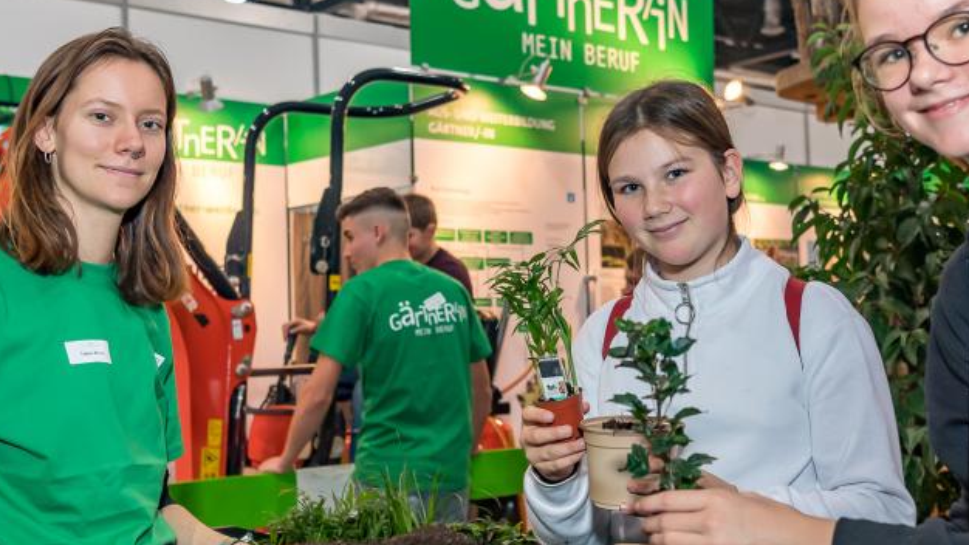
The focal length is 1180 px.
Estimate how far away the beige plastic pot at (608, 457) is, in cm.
143.2
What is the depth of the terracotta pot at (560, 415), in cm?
156.3
